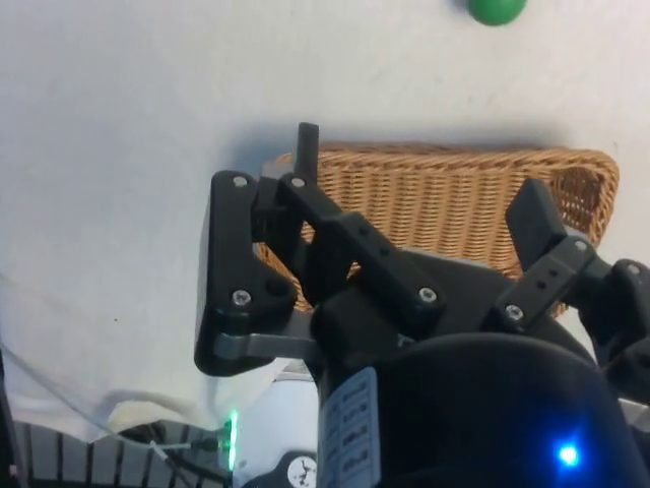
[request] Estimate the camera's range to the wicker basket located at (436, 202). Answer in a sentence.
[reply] Seen from the camera, the wicker basket located at (436, 202) lies at a depth of 22.4 in.
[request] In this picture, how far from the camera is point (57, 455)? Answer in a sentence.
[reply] From where the picture was taken, point (57, 455) is about 33.8 in away.
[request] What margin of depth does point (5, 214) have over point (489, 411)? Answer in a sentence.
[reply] Measured from the camera, point (5, 214) sits behind point (489, 411) by 18.3 in.
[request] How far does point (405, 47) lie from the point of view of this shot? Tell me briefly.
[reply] In camera coordinates, point (405, 47) has a depth of 18.8 in.
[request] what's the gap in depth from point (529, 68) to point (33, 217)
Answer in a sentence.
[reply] Relative to the camera, point (33, 217) is deeper than point (529, 68) by 3.1 in.
